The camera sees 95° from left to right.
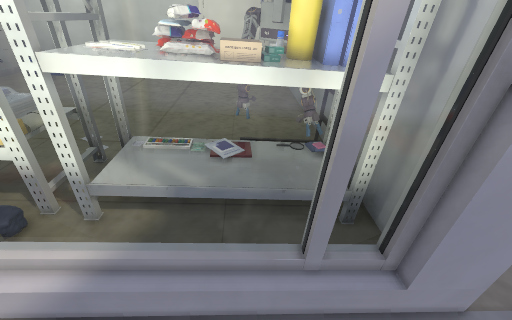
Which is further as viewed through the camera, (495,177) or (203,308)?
(203,308)

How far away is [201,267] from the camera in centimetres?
67.9

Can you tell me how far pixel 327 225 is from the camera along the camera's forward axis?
608 millimetres

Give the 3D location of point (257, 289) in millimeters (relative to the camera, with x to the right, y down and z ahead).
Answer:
(4, 358, 647)

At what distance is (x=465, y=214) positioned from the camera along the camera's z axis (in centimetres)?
52.3

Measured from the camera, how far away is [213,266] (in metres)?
0.68

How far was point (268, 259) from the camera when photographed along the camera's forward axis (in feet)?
2.21

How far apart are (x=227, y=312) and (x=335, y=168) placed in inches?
21.22

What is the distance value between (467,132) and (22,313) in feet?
3.93

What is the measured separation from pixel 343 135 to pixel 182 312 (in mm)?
667

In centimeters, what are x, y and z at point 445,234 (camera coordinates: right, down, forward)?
(45.3, 17.8, 55.9)

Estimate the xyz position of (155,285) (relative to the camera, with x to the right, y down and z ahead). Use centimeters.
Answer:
(-27.4, 34.2, 63.8)

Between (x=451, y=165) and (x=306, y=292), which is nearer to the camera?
(x=451, y=165)

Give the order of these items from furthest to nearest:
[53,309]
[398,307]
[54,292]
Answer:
[398,307] > [53,309] > [54,292]

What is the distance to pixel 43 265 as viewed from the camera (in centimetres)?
64.2

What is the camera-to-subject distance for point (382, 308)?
0.73 meters

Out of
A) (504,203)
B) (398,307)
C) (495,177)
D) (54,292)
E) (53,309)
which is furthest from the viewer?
(398,307)

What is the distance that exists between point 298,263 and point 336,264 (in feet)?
0.38

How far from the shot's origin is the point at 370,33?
1.241ft

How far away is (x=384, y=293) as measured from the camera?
26.84 inches

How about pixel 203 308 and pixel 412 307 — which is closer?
pixel 203 308

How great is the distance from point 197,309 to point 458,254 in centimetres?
72.0

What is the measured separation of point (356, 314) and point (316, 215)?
1.307 ft
